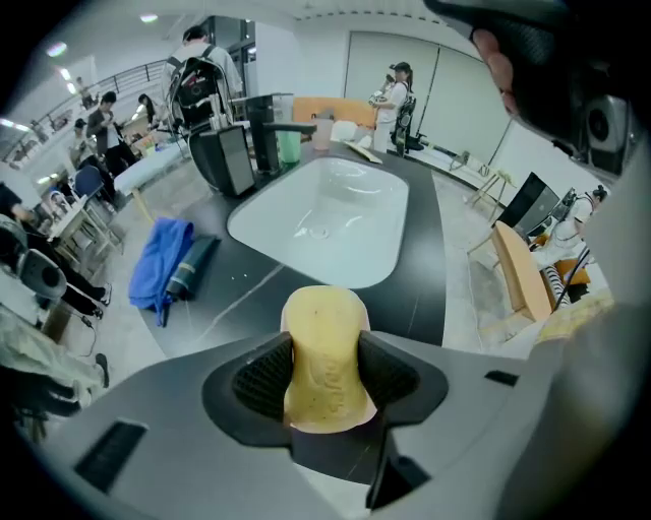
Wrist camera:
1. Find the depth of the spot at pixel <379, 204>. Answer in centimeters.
31.9 centimeters
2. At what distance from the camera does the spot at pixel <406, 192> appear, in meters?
0.360 meters
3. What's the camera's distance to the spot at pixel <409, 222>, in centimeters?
28.3 centimeters
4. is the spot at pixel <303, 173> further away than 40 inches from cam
no
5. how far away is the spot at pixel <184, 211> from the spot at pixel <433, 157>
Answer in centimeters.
427.5 centimeters
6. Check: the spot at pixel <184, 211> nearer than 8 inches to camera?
no
